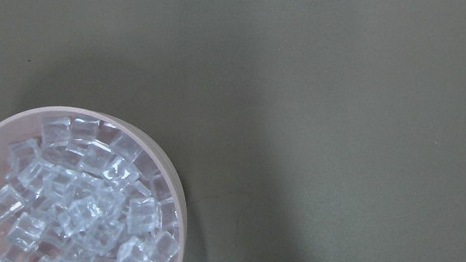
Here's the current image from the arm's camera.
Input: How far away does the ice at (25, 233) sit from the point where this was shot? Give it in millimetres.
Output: 336 mm
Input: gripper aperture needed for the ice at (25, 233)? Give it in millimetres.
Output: 26 mm
